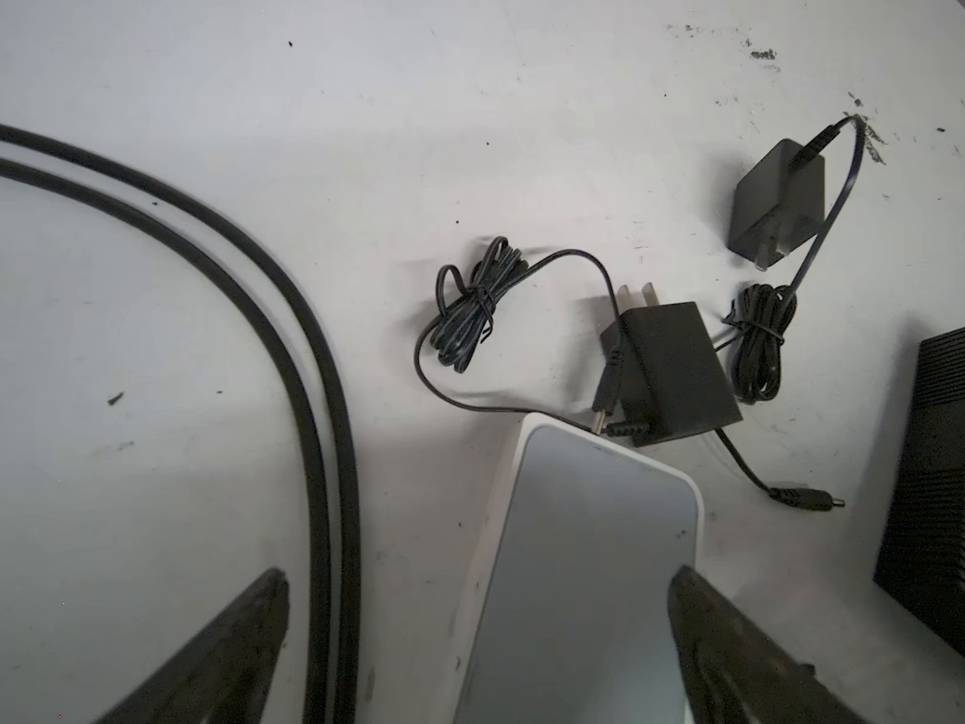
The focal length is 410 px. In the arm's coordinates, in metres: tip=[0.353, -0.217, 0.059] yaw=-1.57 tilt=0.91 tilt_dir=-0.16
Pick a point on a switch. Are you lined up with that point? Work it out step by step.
Switch: at (589, 565)
Spot straight below the gripper: (443, 578)
Gap right in the picture ≈ 0.042 m
Gap up in the picture ≈ 0.003 m
Picture right, in the arm's axes = (cos(yaw), sin(yaw)) = (cos(-1.57), sin(-1.57)) = (0.001, -1.000)
Picture up, in the arm's axes = (-sin(yaw), cos(yaw)) = (1.000, 0.001)
Move = gap right * picture right + gap up * picture up = 0.042 * (0.001, -1.000) + 0.003 * (1.000, 0.001) = (0.003, -0.042) m
Goal = tip + move = (0.353, -0.217) + (0.003, -0.042) = (0.356, -0.259) m
Length of the move = sqrt(0.003^2 + (-0.042)^2) = 0.042 m
Lined up (within 0.02 m)? 0.042 >= 0.02, so no
